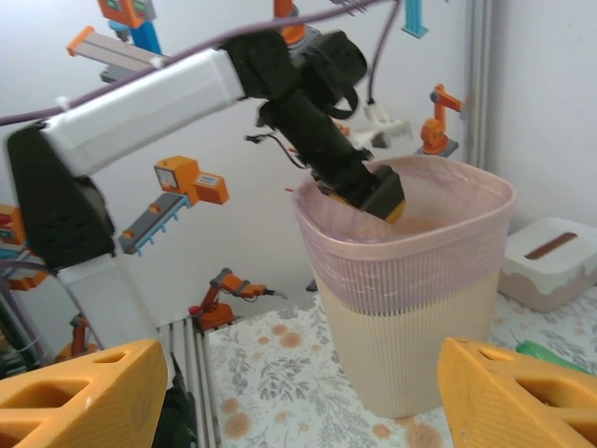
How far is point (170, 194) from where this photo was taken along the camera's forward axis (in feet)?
2.297

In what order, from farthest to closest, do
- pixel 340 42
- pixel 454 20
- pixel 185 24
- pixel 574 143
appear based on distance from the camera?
pixel 454 20 → pixel 574 143 → pixel 185 24 → pixel 340 42

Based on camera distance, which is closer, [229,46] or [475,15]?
[229,46]

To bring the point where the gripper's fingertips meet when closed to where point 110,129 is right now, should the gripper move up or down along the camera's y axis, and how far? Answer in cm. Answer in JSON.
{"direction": "up", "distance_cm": 12.0}

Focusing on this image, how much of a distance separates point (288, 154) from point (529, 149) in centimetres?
52.2

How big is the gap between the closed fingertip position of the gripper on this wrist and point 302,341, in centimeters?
61.9

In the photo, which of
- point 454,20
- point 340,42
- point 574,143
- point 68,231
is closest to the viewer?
point 68,231

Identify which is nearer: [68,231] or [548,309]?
[68,231]

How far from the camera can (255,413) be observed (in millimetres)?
565

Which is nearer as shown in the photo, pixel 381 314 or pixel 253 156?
pixel 381 314

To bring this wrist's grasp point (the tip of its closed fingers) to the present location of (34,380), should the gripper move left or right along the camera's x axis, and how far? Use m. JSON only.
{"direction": "left", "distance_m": 0.052}

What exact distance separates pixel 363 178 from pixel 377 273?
11.3cm

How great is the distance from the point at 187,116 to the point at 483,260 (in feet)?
1.137

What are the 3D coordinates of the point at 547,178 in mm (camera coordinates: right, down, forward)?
(521, -93, 766)

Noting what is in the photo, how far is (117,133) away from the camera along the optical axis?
0.338 m

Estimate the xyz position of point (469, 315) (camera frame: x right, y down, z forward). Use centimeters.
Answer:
(20.2, 11.0, 43.4)

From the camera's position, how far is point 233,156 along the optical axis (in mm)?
713

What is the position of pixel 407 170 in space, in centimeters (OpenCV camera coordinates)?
(17.4, -8.5, 59.3)

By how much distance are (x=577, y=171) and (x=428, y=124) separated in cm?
30.0

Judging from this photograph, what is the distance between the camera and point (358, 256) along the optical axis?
0.381m

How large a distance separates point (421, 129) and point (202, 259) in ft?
1.841

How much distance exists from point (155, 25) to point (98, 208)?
394mm

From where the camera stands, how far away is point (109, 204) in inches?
26.47

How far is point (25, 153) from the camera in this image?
31.1 cm

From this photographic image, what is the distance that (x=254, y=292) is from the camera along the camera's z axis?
0.842 metres

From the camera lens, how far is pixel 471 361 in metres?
0.077

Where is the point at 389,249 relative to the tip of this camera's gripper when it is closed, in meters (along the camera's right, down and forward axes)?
(0.088, -0.008, 0.269)
